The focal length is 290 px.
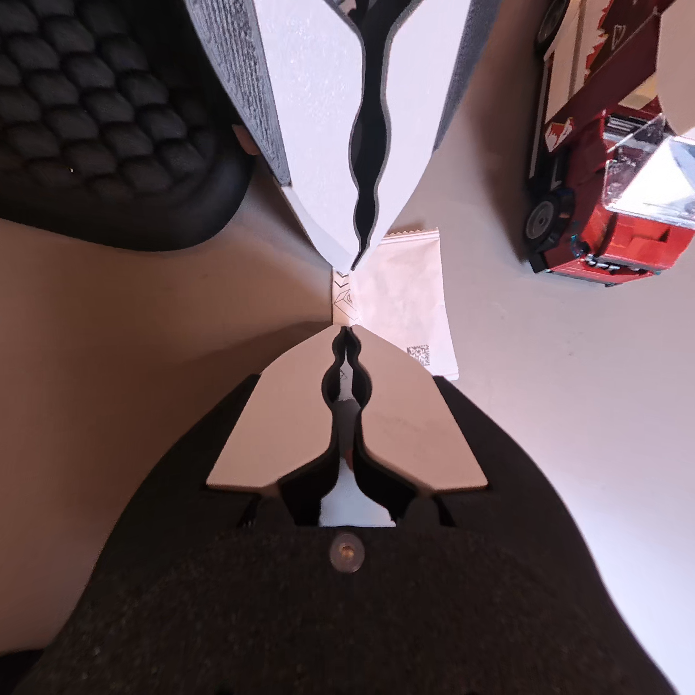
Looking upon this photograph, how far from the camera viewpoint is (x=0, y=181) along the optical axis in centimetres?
11.5

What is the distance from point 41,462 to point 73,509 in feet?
0.08

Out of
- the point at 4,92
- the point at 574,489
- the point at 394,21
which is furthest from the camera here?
the point at 574,489

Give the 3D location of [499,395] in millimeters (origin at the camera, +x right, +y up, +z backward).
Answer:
(82, -26, -156)

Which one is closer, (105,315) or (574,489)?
(105,315)

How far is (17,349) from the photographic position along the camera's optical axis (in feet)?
0.43

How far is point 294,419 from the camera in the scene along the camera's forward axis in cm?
8.0

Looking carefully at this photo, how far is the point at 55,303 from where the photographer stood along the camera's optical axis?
0.13 meters

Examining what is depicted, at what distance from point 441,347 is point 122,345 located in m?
0.16

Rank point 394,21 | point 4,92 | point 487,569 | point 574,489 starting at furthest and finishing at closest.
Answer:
1. point 574,489
2. point 4,92
3. point 394,21
4. point 487,569

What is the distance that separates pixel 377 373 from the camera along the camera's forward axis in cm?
9.7

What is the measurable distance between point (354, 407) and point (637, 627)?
20.1 cm

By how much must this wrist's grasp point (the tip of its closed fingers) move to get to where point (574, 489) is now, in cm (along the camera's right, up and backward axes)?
(12.5, -8.6, -1.6)

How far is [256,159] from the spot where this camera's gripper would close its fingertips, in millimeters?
96

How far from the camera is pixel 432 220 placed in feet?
0.51

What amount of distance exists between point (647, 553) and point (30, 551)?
12.31 inches

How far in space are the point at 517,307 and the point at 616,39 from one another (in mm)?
108

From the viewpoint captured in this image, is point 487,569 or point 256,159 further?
point 256,159

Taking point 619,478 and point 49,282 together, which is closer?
point 49,282

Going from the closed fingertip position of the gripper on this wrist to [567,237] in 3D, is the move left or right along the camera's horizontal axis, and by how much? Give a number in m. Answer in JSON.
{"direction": "right", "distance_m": 0.100}

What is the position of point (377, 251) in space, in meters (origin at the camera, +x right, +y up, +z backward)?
(0.015, 0.050, -0.150)

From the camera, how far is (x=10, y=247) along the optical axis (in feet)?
0.43

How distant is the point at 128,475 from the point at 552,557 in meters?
0.16

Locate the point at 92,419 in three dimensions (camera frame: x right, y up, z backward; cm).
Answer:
(-11.7, -3.3, -13.4)

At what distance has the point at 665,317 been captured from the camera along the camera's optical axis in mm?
167

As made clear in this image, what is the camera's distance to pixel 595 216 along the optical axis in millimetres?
121

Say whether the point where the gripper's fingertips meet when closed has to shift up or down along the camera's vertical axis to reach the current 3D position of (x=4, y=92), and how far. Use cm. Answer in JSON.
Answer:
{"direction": "up", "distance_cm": 9.3}
